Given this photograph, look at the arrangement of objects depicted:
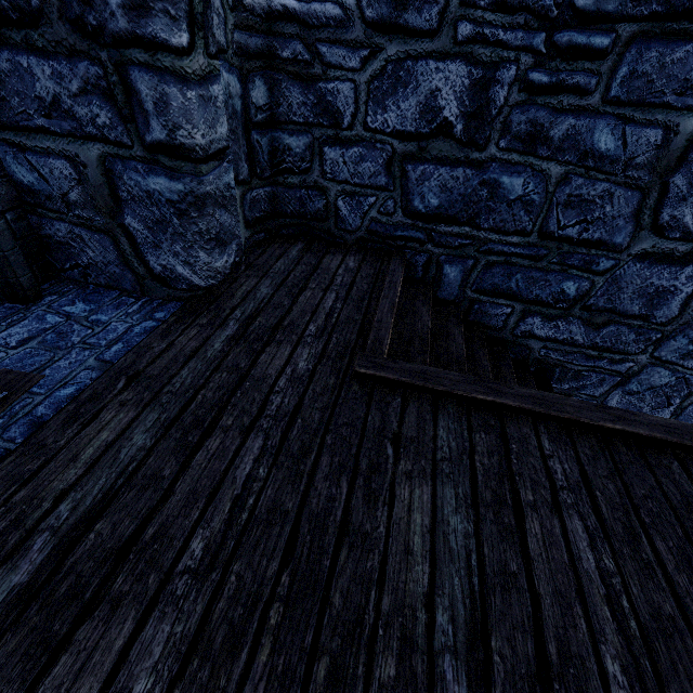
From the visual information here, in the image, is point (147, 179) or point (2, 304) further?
point (2, 304)

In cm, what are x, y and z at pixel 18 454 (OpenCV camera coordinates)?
(-145, 48, 154)

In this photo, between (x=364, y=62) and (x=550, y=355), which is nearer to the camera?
(x=364, y=62)

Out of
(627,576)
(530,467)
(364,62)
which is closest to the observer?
(627,576)

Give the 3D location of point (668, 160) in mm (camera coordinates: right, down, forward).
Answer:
(2544, -1467, 2736)

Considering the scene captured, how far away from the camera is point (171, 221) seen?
218cm

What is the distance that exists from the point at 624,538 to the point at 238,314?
2482 mm

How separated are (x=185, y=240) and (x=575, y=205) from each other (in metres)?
3.21

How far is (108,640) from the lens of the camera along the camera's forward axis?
3.57 feet

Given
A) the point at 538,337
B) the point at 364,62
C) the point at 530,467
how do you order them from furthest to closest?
1. the point at 538,337
2. the point at 364,62
3. the point at 530,467

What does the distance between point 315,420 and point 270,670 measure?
3.24 ft

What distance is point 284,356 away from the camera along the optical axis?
2221 millimetres

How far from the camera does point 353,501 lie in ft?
4.98

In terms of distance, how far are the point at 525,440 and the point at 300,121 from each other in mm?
3129

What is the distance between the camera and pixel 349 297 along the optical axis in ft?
9.38

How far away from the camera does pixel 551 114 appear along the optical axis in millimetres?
2721

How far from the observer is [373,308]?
2.77m

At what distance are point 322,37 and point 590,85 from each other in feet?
6.81

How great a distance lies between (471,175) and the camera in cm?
309

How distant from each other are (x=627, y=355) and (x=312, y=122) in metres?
4.03

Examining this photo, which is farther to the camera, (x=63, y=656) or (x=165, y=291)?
(x=165, y=291)

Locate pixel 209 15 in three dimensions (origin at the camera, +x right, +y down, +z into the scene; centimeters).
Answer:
(-72, -173, 181)

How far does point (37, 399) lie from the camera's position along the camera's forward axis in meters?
1.80
